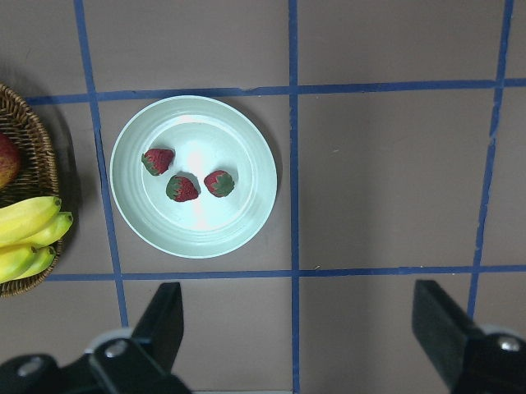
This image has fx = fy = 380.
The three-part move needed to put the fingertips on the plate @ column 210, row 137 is 3.5 inches to the left, 1.8 inches up and 12.4 inches forward.
